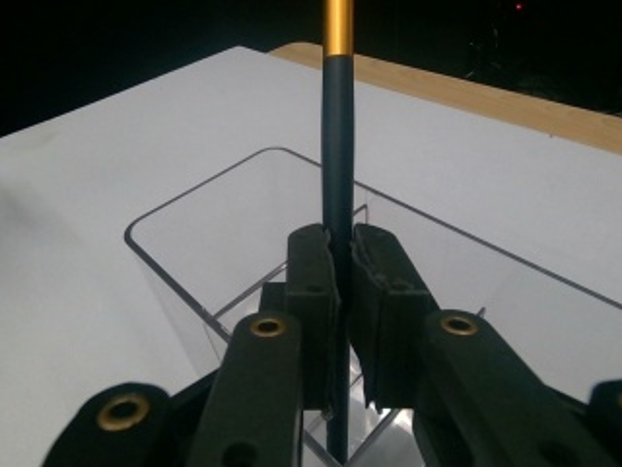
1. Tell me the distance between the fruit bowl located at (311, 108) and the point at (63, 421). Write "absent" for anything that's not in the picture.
absent
2. Depth reading at the point at (413, 197)?
281mm
3. Point to the box. Write "absent" for anything that's not in the picture.
(183, 255)
